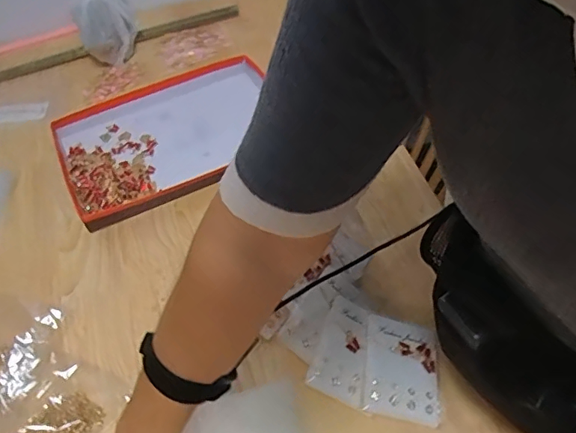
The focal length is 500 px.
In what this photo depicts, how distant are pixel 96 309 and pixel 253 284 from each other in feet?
1.06

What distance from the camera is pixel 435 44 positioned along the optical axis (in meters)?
0.24

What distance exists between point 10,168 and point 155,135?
221mm

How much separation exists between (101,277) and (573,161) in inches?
21.75

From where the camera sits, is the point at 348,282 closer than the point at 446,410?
No

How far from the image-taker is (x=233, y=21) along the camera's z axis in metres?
0.95

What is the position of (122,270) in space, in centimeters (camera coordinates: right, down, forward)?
(-21.2, 6.8, 63.4)

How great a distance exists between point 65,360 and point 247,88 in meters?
0.49

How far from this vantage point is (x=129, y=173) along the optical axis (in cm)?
71.8

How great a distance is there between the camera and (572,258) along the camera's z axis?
10.53 inches

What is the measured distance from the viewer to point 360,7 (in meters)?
0.24

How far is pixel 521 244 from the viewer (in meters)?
0.29

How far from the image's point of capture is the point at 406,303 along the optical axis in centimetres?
59.1

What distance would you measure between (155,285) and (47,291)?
138 millimetres

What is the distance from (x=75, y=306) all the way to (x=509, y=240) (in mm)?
505

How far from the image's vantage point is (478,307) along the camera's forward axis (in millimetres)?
426

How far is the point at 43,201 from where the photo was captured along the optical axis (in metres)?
0.71

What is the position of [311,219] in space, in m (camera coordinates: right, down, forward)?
(0.016, 0.002, 0.332)

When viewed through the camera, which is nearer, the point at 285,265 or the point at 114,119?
the point at 285,265

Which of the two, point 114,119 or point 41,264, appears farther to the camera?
point 114,119

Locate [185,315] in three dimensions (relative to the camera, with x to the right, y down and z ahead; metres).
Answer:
(-0.075, 0.071, 0.360)

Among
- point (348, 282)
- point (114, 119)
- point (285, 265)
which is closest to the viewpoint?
point (285, 265)

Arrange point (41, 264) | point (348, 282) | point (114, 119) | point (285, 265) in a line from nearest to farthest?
point (285, 265) < point (348, 282) < point (41, 264) < point (114, 119)
